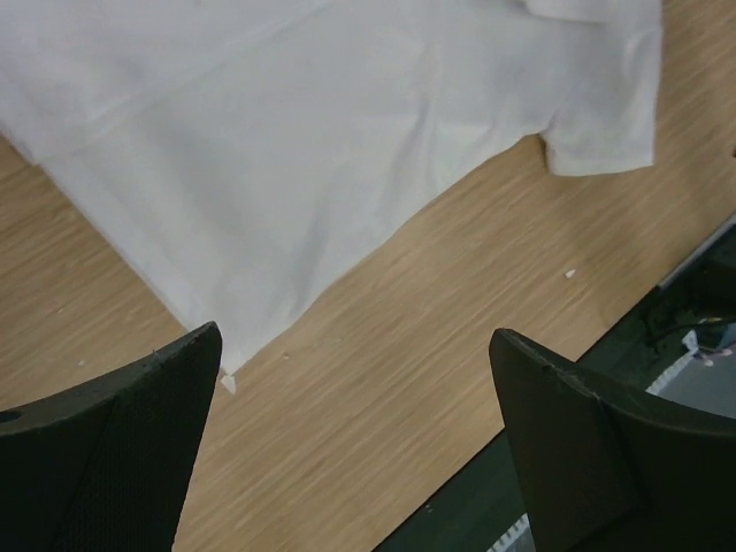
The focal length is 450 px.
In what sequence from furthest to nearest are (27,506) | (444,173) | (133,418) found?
(444,173)
(133,418)
(27,506)

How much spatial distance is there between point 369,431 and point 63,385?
236 millimetres

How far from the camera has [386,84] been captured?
0.350 metres

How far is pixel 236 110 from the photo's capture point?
12.17 inches

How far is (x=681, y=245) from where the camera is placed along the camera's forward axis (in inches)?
21.01

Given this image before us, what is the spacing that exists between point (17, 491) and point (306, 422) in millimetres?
323

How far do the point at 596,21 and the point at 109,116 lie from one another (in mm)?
429

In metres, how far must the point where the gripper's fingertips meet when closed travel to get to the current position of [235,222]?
0.204

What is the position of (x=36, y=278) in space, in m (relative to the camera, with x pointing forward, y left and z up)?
(0.278, 0.208, 0.000)

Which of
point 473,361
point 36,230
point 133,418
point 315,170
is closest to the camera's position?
point 133,418

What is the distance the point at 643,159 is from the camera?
48.0 cm

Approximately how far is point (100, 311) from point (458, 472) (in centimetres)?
35.3

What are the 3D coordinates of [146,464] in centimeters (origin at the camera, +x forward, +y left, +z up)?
(9.7, 4.8, -4.0)

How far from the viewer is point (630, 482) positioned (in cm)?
7.4

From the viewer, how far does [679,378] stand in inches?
22.48

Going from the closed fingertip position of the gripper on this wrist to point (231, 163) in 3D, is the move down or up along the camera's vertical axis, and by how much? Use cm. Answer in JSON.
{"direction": "up", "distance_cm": 9.8}

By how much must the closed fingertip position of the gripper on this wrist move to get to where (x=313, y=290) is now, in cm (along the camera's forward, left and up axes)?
(20.5, 4.0, 0.9)

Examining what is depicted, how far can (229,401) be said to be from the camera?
0.341 metres

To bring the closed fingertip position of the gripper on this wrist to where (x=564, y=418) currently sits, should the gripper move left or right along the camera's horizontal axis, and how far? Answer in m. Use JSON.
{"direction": "right", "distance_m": 0.045}

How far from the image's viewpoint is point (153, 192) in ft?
0.975

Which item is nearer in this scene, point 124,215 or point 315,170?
point 124,215

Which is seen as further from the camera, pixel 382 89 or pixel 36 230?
pixel 382 89

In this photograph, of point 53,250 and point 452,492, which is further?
point 452,492

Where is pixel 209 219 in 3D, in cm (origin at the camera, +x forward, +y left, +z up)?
(31.4, 11.1, 4.1)

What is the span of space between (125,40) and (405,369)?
1.045 ft

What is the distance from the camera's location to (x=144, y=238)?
0.982 ft

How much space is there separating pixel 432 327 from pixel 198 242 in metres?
0.211
